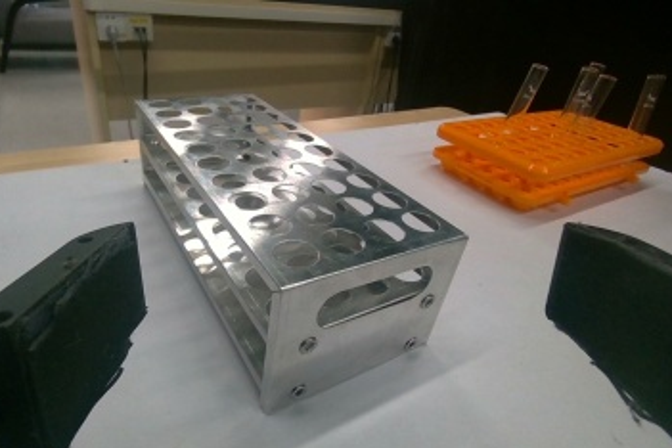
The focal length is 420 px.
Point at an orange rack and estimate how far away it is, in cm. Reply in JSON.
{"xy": [540, 157], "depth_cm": 37.7}
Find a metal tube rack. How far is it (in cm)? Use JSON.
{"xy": [324, 257], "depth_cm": 16.9}
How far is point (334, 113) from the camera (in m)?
2.010
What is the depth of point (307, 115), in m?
2.329
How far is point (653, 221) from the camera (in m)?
0.400
